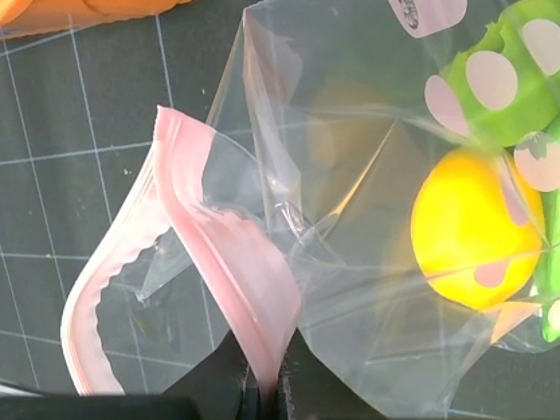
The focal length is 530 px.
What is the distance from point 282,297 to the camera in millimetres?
124

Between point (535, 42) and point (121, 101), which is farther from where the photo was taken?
point (121, 101)

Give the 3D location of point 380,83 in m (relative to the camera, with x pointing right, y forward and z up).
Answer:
(0.068, 0.363, 0.084)

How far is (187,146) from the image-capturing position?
14.4 cm

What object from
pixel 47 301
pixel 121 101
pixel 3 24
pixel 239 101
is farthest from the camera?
pixel 47 301

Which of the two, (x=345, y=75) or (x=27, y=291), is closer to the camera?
(x=345, y=75)

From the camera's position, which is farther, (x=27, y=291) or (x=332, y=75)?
(x=27, y=291)

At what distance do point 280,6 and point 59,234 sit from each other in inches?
13.58

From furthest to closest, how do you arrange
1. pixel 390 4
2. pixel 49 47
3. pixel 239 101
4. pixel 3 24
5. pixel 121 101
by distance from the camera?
pixel 49 47 > pixel 121 101 > pixel 239 101 > pixel 390 4 > pixel 3 24

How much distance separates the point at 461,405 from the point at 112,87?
1.286 feet

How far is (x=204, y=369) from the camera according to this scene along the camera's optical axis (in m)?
0.092

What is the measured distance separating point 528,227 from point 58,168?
44.9cm

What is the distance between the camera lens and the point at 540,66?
0.292 m

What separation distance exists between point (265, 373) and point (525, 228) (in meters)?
0.225

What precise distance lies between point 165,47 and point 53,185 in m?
0.213

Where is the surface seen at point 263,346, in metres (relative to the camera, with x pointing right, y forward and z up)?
(-0.003, 0.104, -0.028)

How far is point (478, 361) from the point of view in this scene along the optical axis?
0.358m

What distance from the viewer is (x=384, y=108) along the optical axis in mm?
365

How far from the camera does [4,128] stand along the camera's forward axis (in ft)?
1.875

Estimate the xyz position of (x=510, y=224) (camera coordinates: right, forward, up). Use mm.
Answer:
(120, 273, -8)

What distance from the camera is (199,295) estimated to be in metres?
0.487

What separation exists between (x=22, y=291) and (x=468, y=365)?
522 mm

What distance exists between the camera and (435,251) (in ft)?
0.928
